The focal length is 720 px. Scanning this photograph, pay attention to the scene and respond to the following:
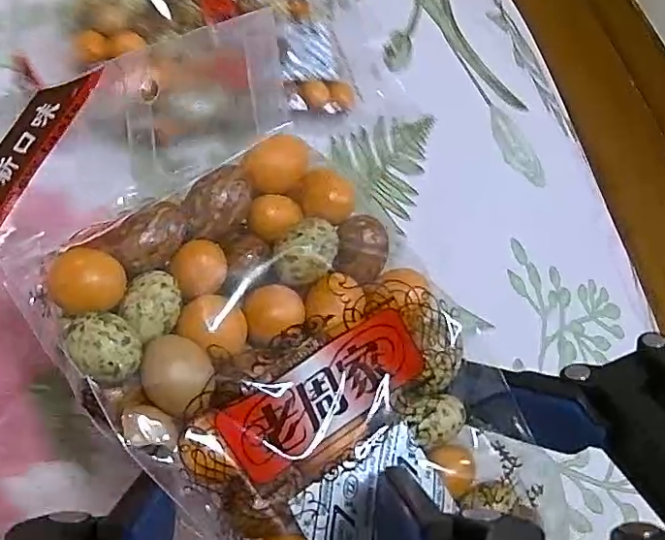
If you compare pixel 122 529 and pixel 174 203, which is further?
pixel 174 203

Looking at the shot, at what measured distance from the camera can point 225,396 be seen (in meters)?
0.153

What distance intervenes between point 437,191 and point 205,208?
23.6cm

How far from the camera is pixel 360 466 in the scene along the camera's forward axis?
0.158 meters

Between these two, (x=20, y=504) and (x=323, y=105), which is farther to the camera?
(x=323, y=105)

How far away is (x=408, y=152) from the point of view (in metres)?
0.390

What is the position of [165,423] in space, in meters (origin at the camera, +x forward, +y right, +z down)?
(0.147, -0.035, 0.032)

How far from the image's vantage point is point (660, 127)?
1547 millimetres

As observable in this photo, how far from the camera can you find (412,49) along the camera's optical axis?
43.0 centimetres

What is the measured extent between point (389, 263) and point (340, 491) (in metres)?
0.059

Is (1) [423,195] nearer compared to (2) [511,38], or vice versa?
(1) [423,195]

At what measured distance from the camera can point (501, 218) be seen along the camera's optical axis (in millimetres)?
401

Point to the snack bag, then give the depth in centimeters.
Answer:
(222, 318), 15.9 centimeters

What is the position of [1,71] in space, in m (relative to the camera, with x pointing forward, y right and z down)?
(0.307, -0.153, -0.096)

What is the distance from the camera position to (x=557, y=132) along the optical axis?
0.478 meters

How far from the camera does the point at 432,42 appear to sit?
17.39 inches

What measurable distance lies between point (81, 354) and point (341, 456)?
0.200ft

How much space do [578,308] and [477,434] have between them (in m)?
0.251
